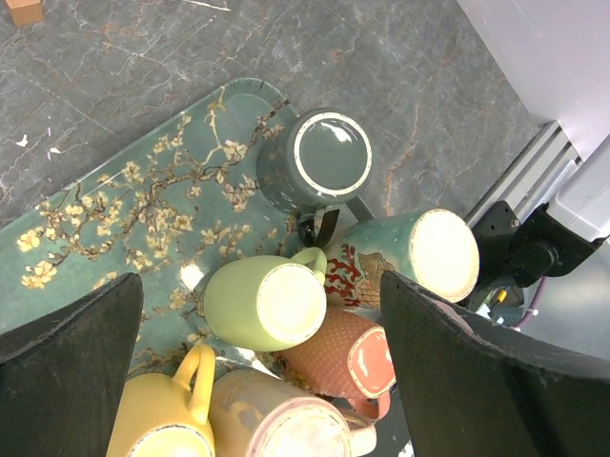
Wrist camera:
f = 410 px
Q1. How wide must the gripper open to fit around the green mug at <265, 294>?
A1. about 7.1cm

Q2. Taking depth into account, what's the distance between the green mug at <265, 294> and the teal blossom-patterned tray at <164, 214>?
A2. about 13.9cm

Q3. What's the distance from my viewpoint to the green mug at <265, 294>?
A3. about 29.2cm

